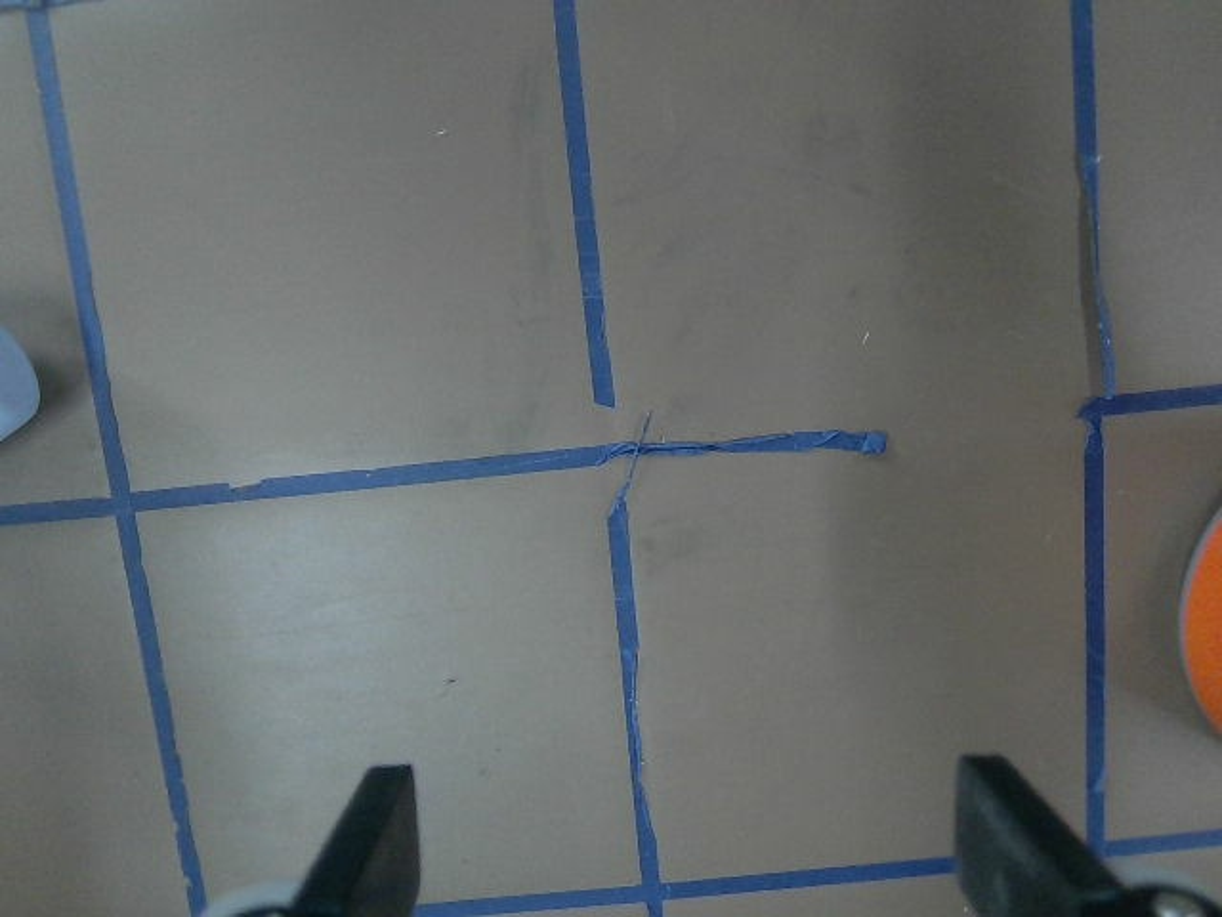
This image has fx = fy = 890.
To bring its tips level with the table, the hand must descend 28 centimeters.
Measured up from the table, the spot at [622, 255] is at 0 centimeters.
